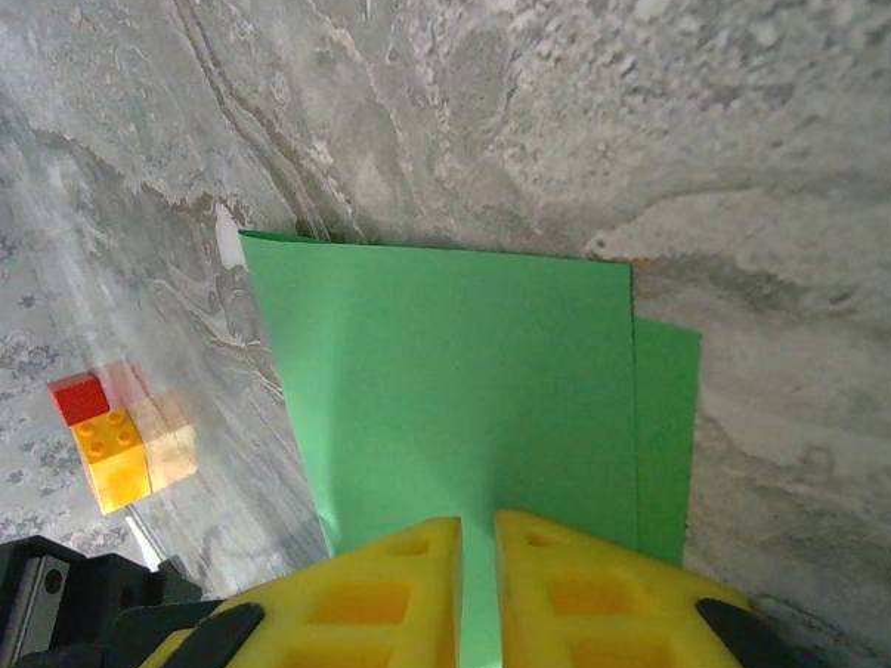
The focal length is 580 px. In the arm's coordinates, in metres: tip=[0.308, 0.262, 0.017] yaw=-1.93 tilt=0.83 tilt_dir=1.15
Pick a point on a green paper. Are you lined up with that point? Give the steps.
Green paper: at (665, 348)
Going straight down, the gripper lands at: (496, 530)
Gap right in the picture ~ 0.027 m
Gap up in the picture ~ 0.042 m
Picture right, in the arm's axes = (cos(yaw), sin(yaw)) = (cos(-1.93), sin(-1.93)) = (-0.352, -0.936)
Picture up, in the arm's axes = (-sin(yaw), cos(yaw)) = (0.936, -0.352)
Move = gap right * picture right + gap up * picture up = 0.027 * (-0.352, -0.936) + 0.042 * (0.936, -0.352) = (0.030, -0.040) m
Target = tip + move = (0.308, 0.262) + (0.030, -0.040) = (0.338, 0.222) m
Distance to move = sqrt(0.030**2 + (-0.040)**2) = 0.050 m
Lined up (within 0.02 m)? 0.050 >= 0.02, so no
